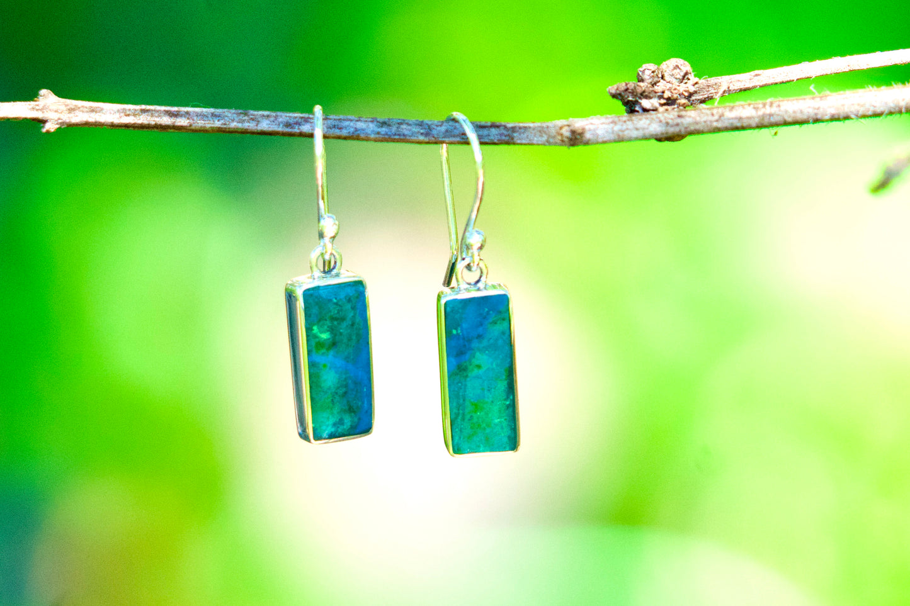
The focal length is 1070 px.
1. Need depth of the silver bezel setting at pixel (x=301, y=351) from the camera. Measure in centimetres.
11.5
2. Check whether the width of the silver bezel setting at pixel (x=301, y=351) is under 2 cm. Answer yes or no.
Yes.
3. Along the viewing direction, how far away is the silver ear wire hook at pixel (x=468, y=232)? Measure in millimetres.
117
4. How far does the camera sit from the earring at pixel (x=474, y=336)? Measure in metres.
0.117
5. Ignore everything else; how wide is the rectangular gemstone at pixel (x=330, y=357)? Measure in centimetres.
0.8
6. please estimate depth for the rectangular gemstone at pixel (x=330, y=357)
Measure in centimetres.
11.5
